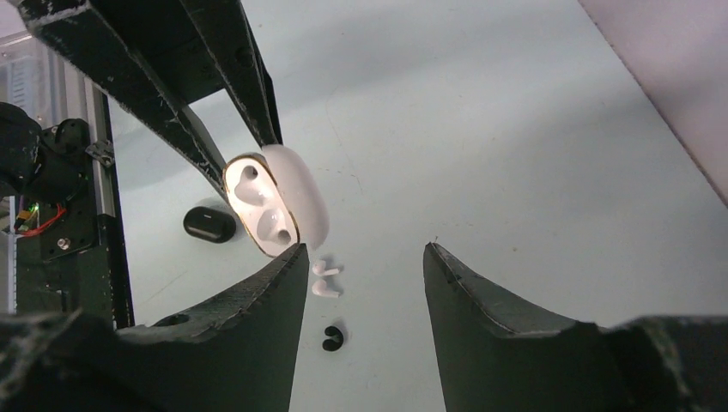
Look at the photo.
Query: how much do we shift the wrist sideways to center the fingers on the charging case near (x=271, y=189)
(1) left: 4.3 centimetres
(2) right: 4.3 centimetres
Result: (1)
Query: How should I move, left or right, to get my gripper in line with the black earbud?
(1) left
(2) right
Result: (1)
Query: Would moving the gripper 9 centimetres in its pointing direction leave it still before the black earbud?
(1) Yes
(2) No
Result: (2)
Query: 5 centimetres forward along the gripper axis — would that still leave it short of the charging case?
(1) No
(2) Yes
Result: (1)
